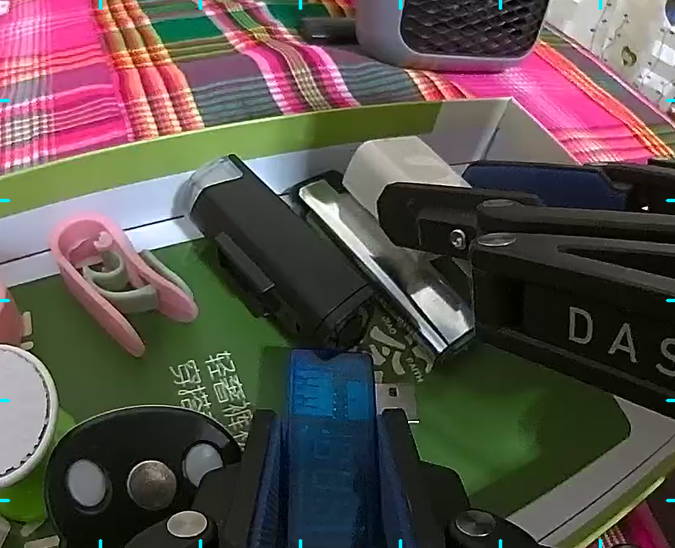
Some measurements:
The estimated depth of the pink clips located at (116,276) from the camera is 13.3 centimetres.
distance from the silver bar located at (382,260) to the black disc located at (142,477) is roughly 9.6 centimetres
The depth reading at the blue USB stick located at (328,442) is 11.2 centimetres.
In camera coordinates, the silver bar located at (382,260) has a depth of 15.8 centimetres.
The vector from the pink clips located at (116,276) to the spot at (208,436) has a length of 5.7 centimetres.
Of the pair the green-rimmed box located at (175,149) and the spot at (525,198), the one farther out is the green-rimmed box located at (175,149).
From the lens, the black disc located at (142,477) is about 9.1 centimetres away.
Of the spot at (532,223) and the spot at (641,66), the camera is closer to the spot at (532,223).
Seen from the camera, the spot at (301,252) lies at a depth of 13.3 centimetres.
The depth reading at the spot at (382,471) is 10.1 centimetres.
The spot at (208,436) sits 10.2 centimetres from the camera.
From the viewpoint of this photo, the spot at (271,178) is 16.9 centimetres away.
